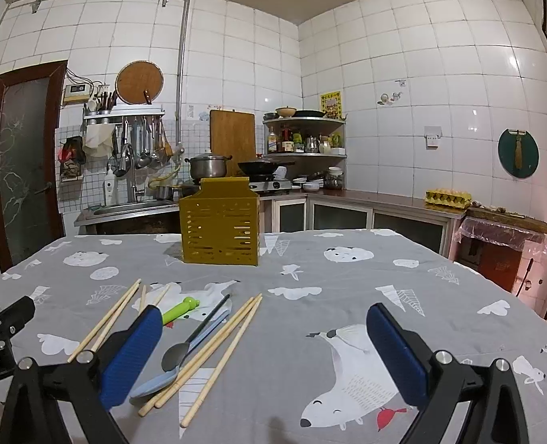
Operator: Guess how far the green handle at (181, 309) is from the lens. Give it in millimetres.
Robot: About 294 mm
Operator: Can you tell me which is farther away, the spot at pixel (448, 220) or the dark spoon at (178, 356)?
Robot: The spot at pixel (448, 220)
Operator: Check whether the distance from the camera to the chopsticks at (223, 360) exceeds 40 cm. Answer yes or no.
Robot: No
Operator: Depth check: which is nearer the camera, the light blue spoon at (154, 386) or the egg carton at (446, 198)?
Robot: The light blue spoon
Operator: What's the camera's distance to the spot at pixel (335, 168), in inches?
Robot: About 84.4 in
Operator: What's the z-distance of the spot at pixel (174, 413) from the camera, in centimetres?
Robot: About 14.2 cm
